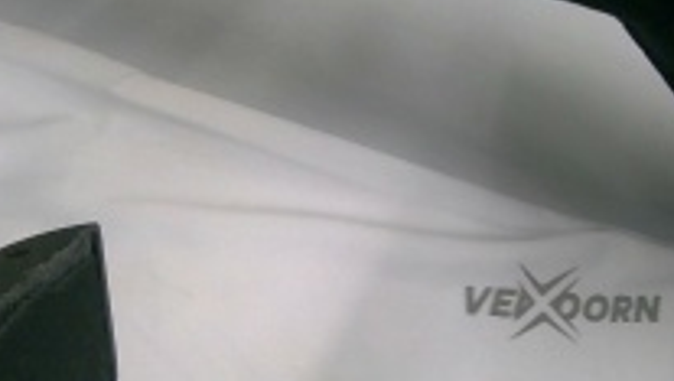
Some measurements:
Could you check if the grey printed logo seen at 561,304 is closer to the camera than 50 cm? True or false?

true

Could you check if the white fabric seen at 242,350 is closer to the camera than 11 cm? True or false?

false

Could you check if the point at 574,164 is closer to the camera than 20 cm? True or false?

false

